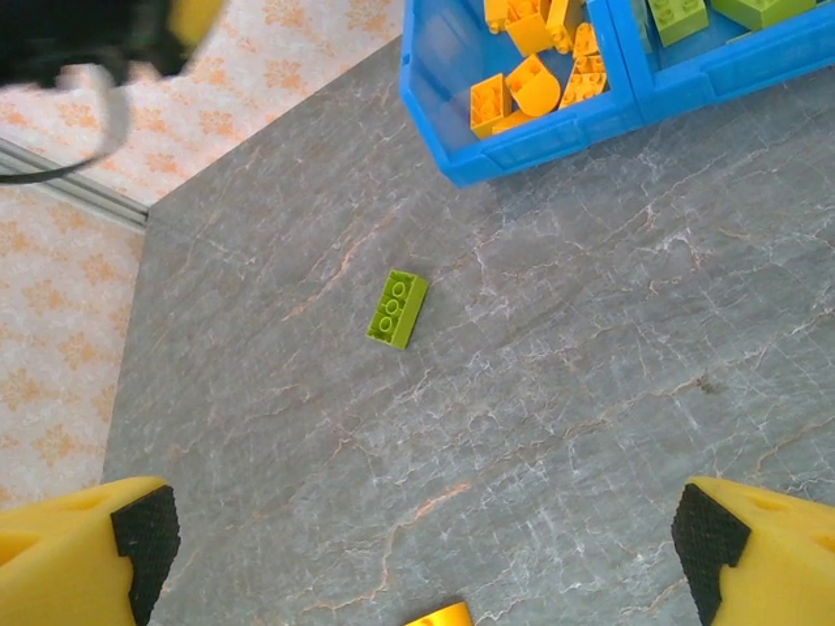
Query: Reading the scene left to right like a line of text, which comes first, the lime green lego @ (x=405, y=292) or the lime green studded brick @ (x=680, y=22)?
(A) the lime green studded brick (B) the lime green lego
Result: (B) the lime green lego
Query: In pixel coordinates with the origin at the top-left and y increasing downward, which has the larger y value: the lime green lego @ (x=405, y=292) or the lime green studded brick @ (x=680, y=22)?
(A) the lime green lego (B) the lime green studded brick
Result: (A) the lime green lego
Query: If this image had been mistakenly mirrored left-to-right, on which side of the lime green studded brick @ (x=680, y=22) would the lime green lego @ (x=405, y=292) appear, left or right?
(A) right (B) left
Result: (A) right
